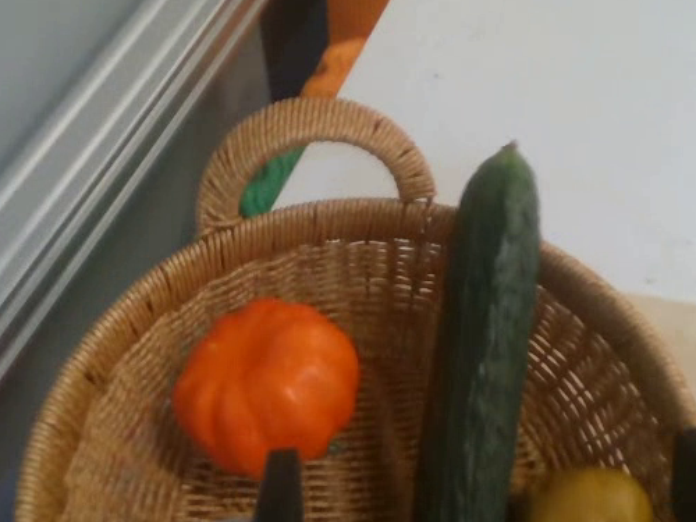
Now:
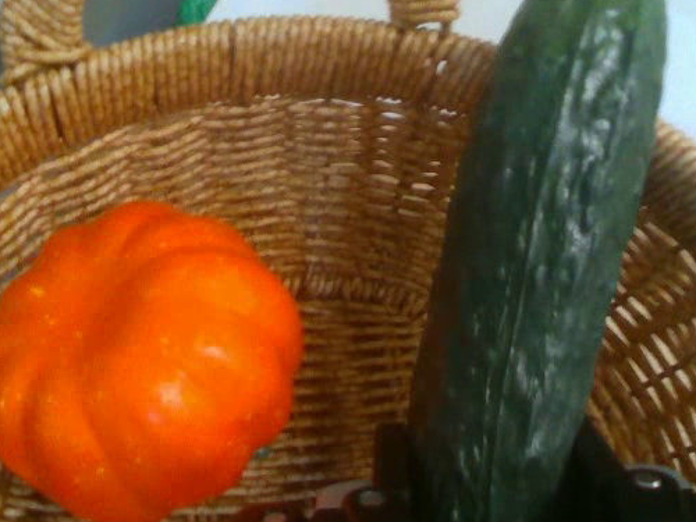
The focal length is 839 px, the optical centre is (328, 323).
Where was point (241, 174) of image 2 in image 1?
[317, 287]
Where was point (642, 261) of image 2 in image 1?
[555, 325]
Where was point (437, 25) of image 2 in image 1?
[425, 199]
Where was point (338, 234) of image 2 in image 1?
[376, 321]
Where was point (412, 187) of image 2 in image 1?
[419, 290]
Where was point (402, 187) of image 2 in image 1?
[413, 291]
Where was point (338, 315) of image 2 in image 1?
[378, 370]
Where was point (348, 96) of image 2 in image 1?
[378, 239]
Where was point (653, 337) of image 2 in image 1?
[569, 372]
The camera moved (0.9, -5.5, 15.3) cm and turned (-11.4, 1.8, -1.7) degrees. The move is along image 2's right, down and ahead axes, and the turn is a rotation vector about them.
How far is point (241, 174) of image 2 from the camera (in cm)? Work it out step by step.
Same point in image 1: (317, 287)
Lens distortion: small
Without the rotation = (317, 287) rotated by (11.4, -1.8, 1.7) degrees = (293, 115)
Parallax in y = 115 - 174 = -59 px
Pixels from centre = 115 - 323 = -208 px
Depth = (focal length * move down - pixels from centre * move ahead) / parallax = (839 * (-5.5) - (-208) * 15.3) / (-59) = (-4614.5 - (-3182.4)) / (-59) = -1432.1 / (-59) = 24.3 cm
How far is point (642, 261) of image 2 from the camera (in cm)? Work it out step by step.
Same point in image 1: (555, 325)
Lens distortion: small
Without the rotation = (555, 325) rotated by (11.4, -1.8, 1.7) degrees = (533, 163)
Parallax in x = 533 - 642 = -109 px
Pixels from centre = 533 - 328 = 205 px
Depth = (focal length * move right - pixels from centre * move ahead) / parallax = (839 * 0.9 - 205 * 15.3) / (-109) = (755.1 - 3136.5) / (-109) = -2381.4 / (-109) = 21.8 cm
